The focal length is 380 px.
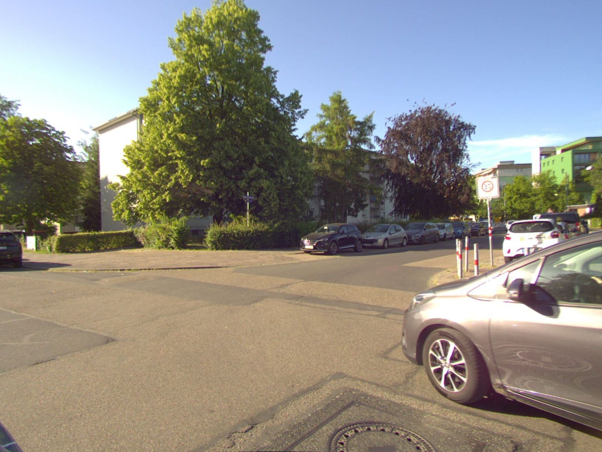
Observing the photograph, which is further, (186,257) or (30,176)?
(30,176)

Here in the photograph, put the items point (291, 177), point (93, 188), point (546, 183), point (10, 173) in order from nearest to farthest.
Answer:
point (291, 177) → point (10, 173) → point (93, 188) → point (546, 183)

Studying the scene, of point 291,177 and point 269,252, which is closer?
point 269,252

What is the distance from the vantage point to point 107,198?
38.8 meters

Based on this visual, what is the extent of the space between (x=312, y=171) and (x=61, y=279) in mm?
16646

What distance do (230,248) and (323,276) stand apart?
36.3 feet

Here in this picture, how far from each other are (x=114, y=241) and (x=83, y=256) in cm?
417

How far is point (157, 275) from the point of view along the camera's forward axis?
1142cm

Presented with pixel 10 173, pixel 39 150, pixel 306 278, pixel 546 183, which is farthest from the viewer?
pixel 546 183

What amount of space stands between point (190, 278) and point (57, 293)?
3.34 meters

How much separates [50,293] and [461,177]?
197ft

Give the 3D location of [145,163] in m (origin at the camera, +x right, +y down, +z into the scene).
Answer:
(-10.60, -4.16, 24.96)

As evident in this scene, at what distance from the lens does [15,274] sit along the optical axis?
12.2 metres

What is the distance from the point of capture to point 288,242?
74.2 feet

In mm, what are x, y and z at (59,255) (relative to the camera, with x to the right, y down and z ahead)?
(-13858, 1627, 20705)

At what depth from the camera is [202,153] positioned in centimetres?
2337

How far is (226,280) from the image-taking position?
32.9 ft

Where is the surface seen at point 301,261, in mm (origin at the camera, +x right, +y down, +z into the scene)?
(30, 1436, 15775)

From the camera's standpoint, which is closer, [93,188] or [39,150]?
[39,150]

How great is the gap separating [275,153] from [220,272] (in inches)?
693

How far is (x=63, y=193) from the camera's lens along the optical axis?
3130 cm

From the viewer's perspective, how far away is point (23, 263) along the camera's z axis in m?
16.3

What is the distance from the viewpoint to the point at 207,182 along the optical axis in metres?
22.0
